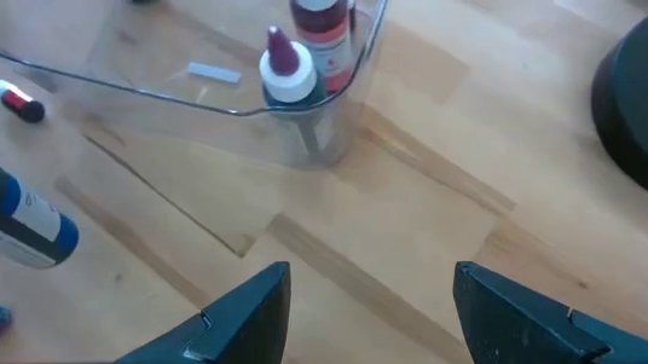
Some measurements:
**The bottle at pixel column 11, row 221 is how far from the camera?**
0.197 m

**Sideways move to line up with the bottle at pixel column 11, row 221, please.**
left by 0.178 m

